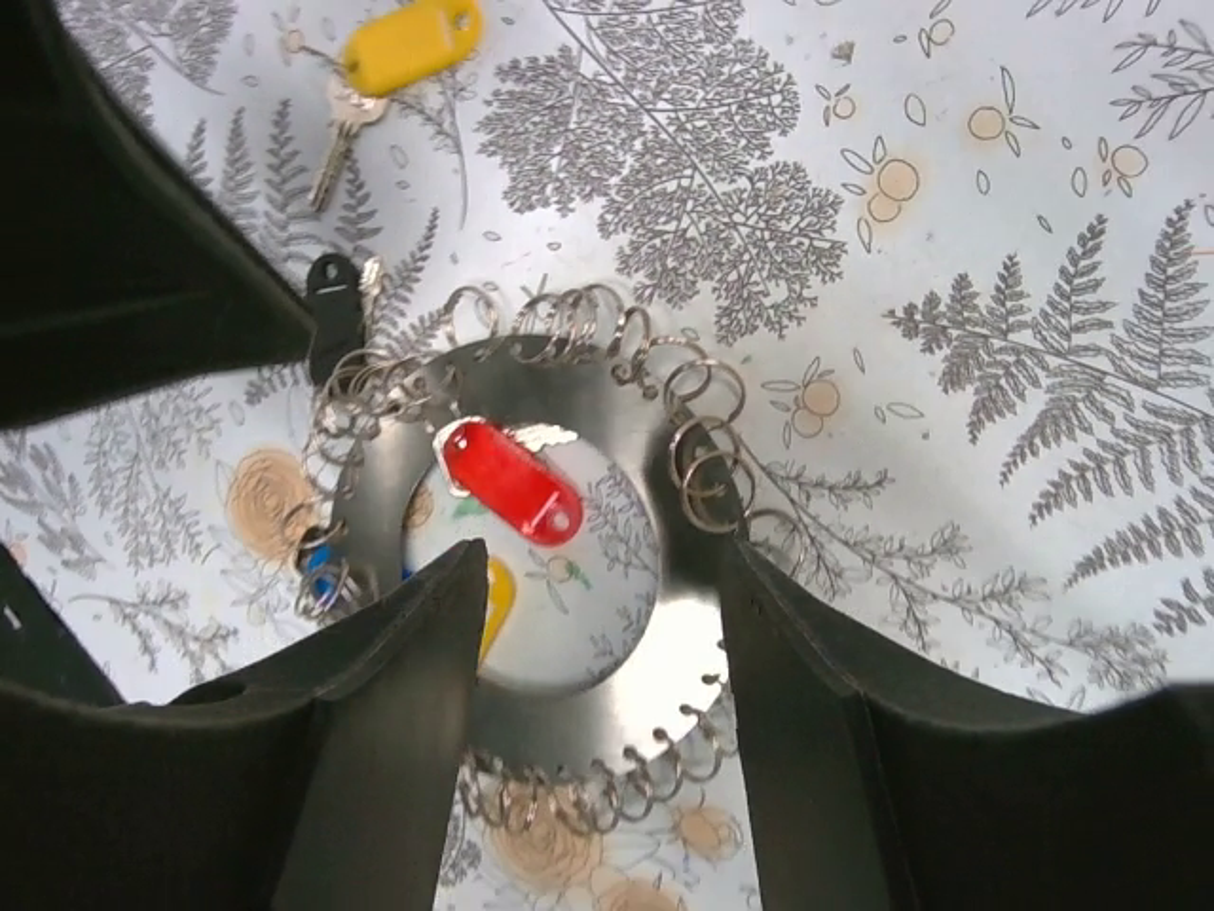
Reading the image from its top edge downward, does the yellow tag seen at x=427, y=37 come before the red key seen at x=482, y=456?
yes
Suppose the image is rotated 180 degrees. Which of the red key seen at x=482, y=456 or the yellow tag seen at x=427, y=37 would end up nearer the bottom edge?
the yellow tag
